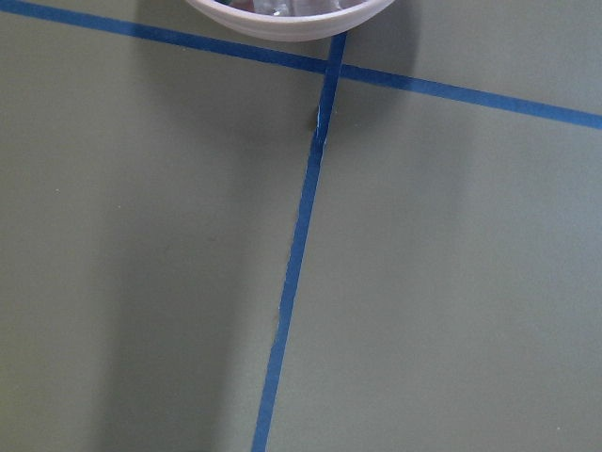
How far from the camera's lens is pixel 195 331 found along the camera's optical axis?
317 millimetres

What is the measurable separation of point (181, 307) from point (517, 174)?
26.7 centimetres

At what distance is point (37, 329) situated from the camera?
0.32 m

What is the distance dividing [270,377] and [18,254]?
20.3cm

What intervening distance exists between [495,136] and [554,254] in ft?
0.32

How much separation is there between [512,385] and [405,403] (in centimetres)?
8.0

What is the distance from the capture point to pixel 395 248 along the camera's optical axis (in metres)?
0.32

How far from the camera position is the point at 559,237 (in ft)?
1.06

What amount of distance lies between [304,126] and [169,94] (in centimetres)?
10.0

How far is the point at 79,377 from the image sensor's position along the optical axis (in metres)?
0.32

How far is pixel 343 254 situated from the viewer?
32.0 centimetres

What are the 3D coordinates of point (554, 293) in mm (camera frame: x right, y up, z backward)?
(188, -51, -323)

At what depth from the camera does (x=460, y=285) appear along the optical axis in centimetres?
32.2

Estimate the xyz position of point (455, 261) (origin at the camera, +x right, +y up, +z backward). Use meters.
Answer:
(0.113, -0.027, -0.322)

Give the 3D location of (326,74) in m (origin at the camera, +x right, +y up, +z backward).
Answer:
(0.018, 0.110, -0.319)

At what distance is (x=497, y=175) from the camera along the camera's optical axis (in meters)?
0.32

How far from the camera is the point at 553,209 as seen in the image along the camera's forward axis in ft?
1.06

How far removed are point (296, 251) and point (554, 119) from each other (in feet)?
0.71
